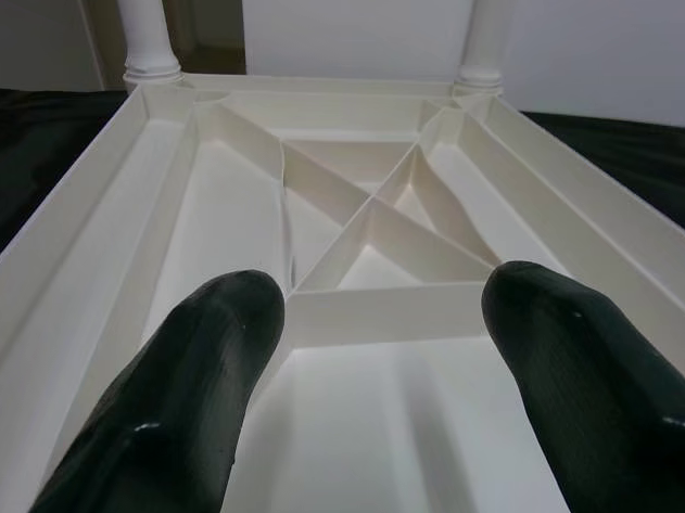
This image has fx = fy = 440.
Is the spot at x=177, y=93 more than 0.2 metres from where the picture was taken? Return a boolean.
true

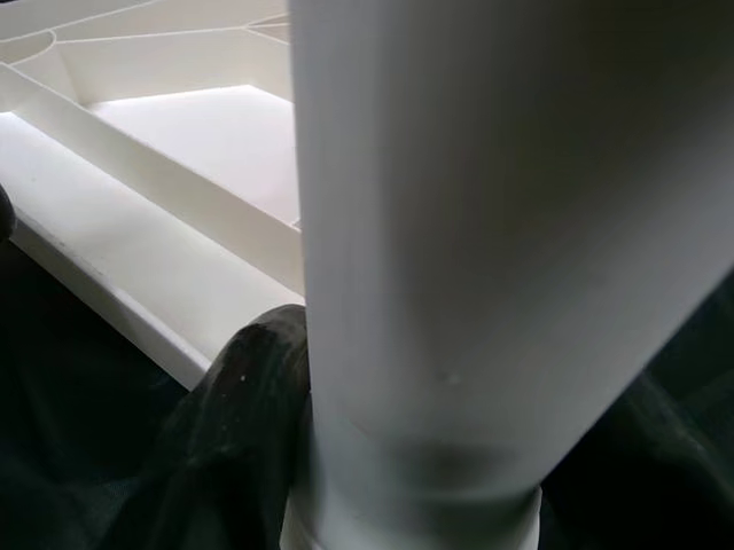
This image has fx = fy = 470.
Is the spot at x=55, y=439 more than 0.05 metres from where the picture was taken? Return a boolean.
true

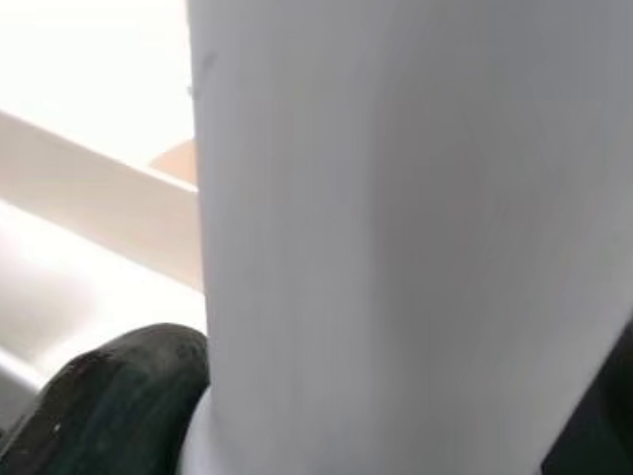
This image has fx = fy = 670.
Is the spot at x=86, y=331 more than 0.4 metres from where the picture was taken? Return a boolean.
false

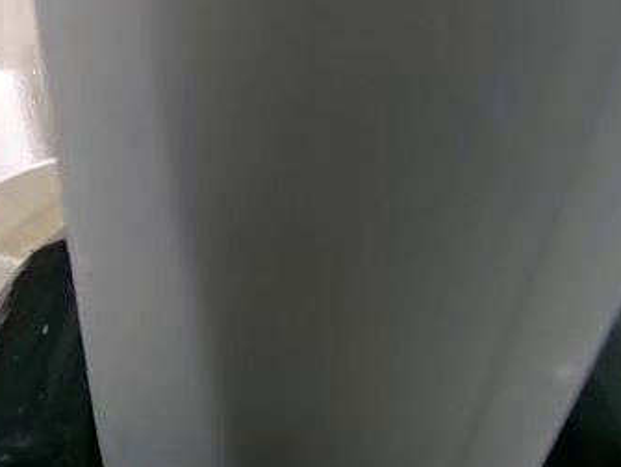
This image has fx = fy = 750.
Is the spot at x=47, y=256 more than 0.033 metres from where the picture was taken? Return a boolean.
true

